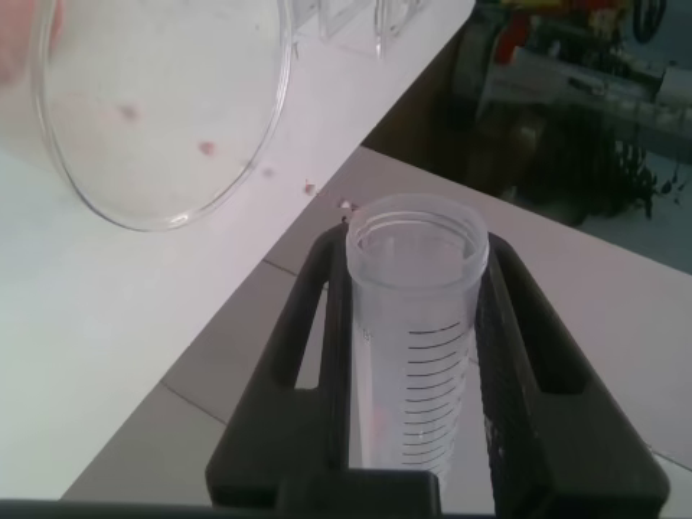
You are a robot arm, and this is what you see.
Seen from the camera, the point at (x=600, y=475) lies at a depth of 0.06 metres.
Seen from the camera, the point at (x=516, y=126) lies at a depth of 2.84 metres.
Seen from the camera, the point at (x=678, y=23) lies at a depth of 2.72 metres.
Seen from the camera, the point at (x=622, y=183) lies at a depth of 2.89 metres.
Seen from the camera, the point at (x=423, y=234) lies at a depth of 0.13 metres.
Seen from the camera, the point at (x=459, y=216) lies at a depth of 0.12 metres.
